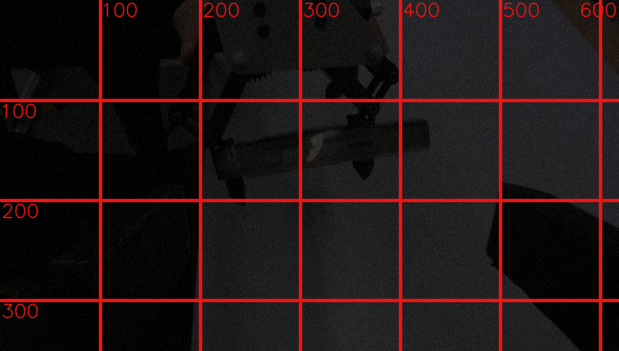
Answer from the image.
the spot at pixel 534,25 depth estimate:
45 centimetres
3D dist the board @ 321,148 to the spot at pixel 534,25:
51 centimetres
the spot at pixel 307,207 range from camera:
29 centimetres
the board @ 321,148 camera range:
11 centimetres
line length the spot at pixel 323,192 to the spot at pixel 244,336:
14 centimetres
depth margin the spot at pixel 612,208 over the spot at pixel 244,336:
6 centimetres
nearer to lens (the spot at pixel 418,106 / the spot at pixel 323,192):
The spot at pixel 323,192
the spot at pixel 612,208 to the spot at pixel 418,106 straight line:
21 centimetres
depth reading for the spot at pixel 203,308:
25 centimetres
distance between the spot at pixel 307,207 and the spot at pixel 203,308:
12 centimetres
